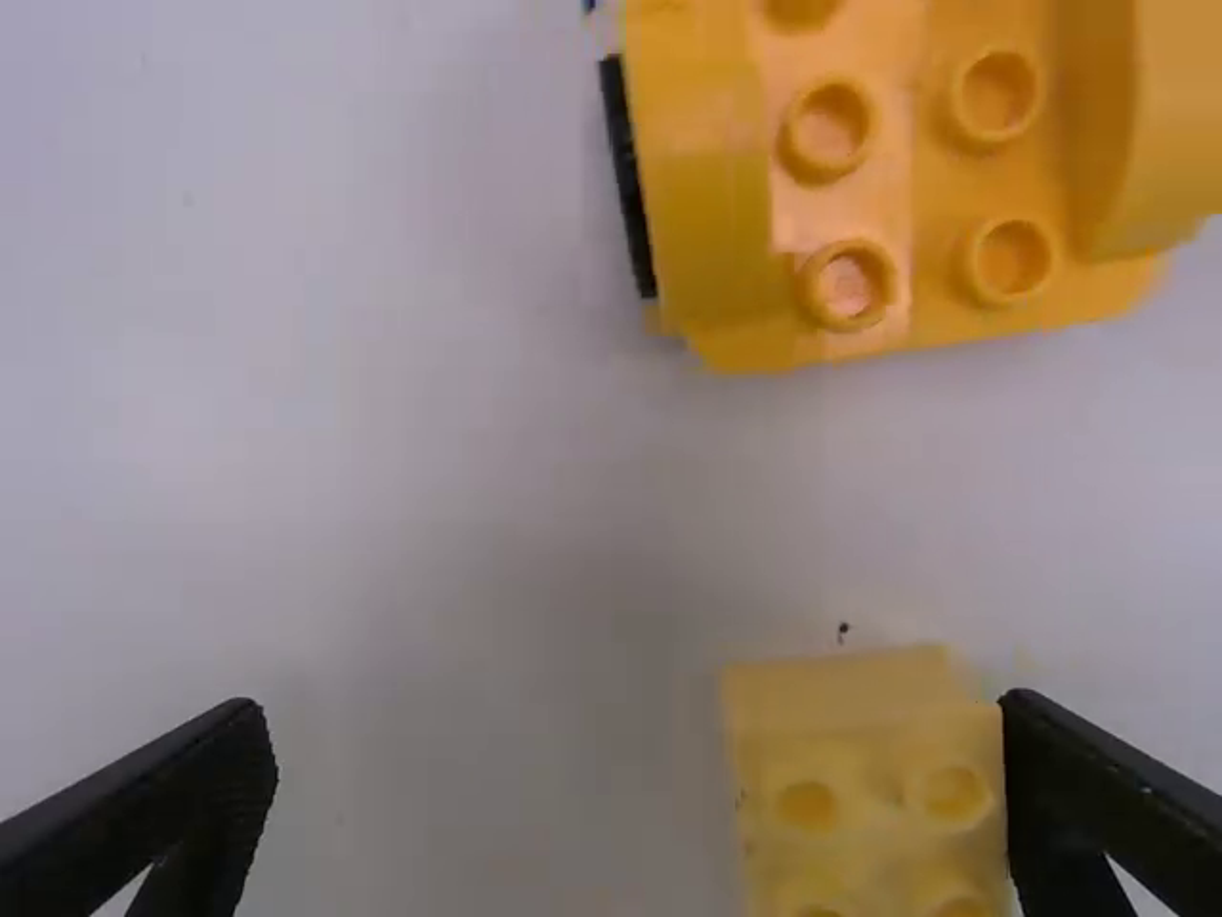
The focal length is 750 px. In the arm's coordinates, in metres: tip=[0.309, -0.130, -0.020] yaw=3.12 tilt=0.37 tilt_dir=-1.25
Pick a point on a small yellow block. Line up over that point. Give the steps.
Small yellow block: pixel (869, 734)
Going straight down, the gripper lands at: (641, 696)
Offset right in the image ≈ 0.028 m
Offset up in the image ≈ 0.006 m, ignoring height (the point only appears below the landing spot because of the viewpoint)
Image right, in the arm's axes = (cos(yaw), sin(yaw)) = (cos(3.12), sin(3.12)) = (-1.000, 0.022)
Image up, in the arm's axes = (-sin(yaw), cos(yaw)) = (-0.022, -1.000)
Move = offset right × image right + offset up × image up = 0.028 × (-1.000, 0.022) + 0.006 × (-0.022, -1.000) = (-0.028, -0.005) m
Target = tip + move = (0.309, -0.130) + (-0.028, -0.005) = (0.281, -0.135) m
Length of the move = √((-0.028)² + (-0.005)²) = 0.028 m
Already lined up (within 0.02 m)? 0.028 ≥ 0.02, so no
